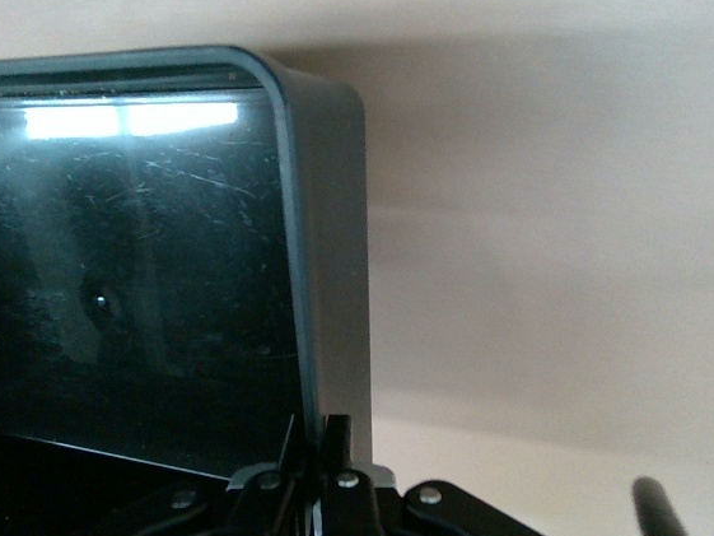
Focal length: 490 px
1. Given the point at x=577, y=489 and the point at x=79, y=364, return the one farther from the camera.
A) the point at x=79, y=364 B) the point at x=577, y=489
B
2. Which one is more distant from the lens: the point at x=96, y=404 or the point at x=364, y=285?
A) the point at x=96, y=404 B) the point at x=364, y=285
A
3. The point at x=364, y=285 and the point at x=555, y=390: distance?
A) 19.9 centimetres B) 10.0 centimetres
A
4. Distance from the point at x=79, y=364 to the point at x=577, y=489?
A) 34.7 centimetres B) 21.7 centimetres C) 55.5 centimetres D) 88.8 centimetres
A
5. Quick one: the point at x=555, y=390 or the point at x=509, y=108, which is farther out from the camera?
A) the point at x=555, y=390 B) the point at x=509, y=108
A
6. Distance of the point at x=698, y=233 from the lens?
A) 25.7 centimetres B) 40.4 centimetres
A
7. How far is it from the point at x=96, y=404 over to the point at x=698, y=233?
A) 34.4 centimetres B) 15.7 centimetres
A
